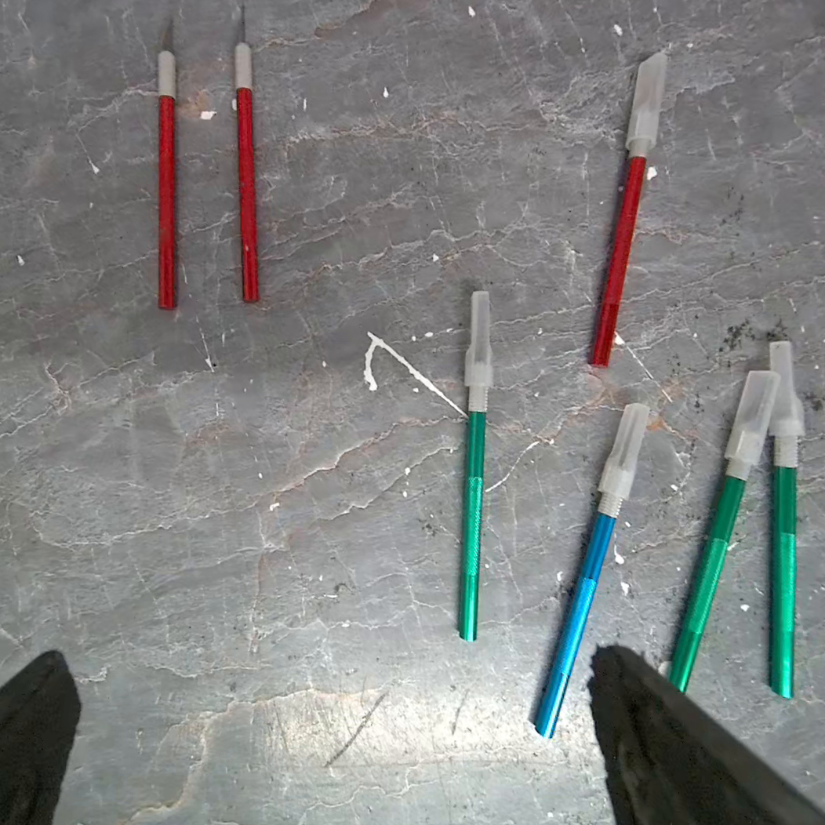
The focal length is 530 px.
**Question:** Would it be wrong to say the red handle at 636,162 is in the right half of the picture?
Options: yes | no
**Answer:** no

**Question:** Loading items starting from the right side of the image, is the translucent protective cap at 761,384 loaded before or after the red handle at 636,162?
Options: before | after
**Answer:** before

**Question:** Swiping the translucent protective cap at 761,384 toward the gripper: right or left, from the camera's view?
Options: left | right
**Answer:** left

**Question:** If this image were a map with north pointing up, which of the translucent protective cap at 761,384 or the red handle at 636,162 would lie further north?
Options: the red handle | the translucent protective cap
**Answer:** the red handle

